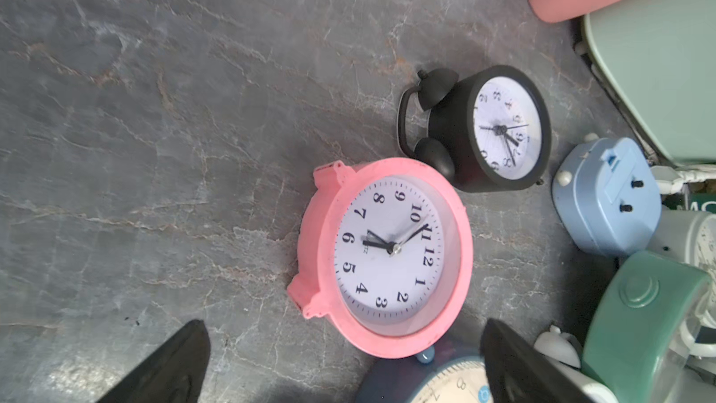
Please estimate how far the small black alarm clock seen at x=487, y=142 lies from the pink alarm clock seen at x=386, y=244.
About 10.6 centimeters.
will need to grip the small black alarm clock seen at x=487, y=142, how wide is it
About 8.0 centimeters.
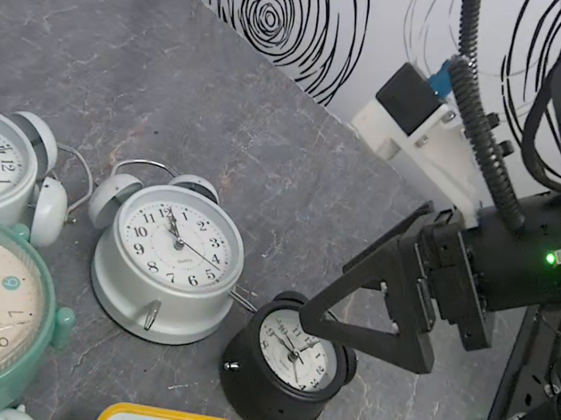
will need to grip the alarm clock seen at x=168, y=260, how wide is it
About 11.4 centimeters.
